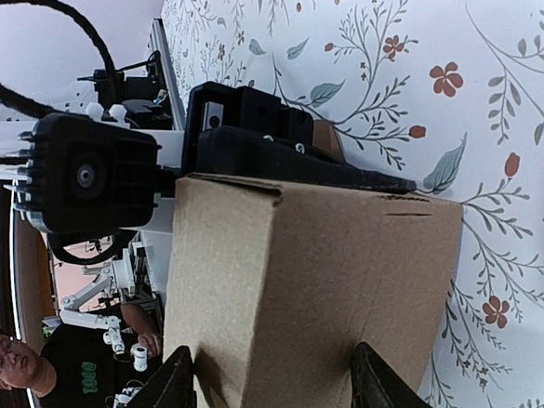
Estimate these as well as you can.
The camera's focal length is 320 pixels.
distance camera the point at column 110, row 0
Tell me briefly.
Somewhere near 509 mm.
Which would the camera see as farther away: the point at column 418, row 192 or the point at column 320, row 7? Answer in a sentence.
The point at column 320, row 7, it's more distant.
I'm wondering how far the point at column 533, row 229 is from the point at column 320, row 7. Tell me briefly.
Just about 177 mm.
Depth of the point at column 533, row 229 from the viewer? Answer in a sentence.
It's about 94 mm away.
Out of the point at column 440, row 406 and the point at column 503, row 202, which is closer in? Tell me briefly.
the point at column 503, row 202
Tell me the distance from the camera to the point at column 107, row 273. Answer in a sentence.
It's roughly 1039 mm from the lens.
